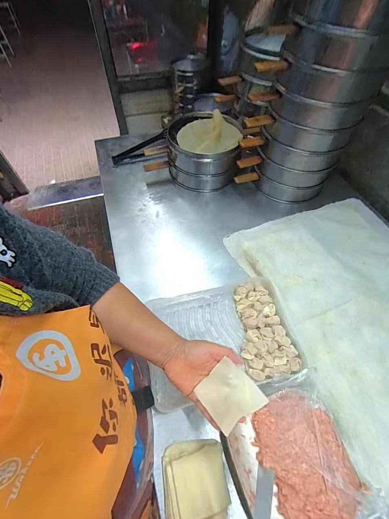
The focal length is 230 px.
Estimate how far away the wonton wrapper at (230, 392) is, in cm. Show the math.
Edges: (214, 366), (253, 413)
Real size ~ 8.7 cm
Size in the image = sqrt((253 - 214)**2 + (413 - 366)**2) = 61 px
Distance from the camera = focal length * real size / size in the image = 230 * 8.7 / 61 = 32.8 cm
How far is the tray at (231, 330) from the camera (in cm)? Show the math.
Edges: (150, 382), (300, 350)
Real size ~ 33.5 cm
Size in the image = sqrt((300 - 150)**2 + (382 - 350)**2) = 153 px
Distance from the camera = focal length * real size / size in the image = 230 * 33.5 / 153 = 50.4 cm
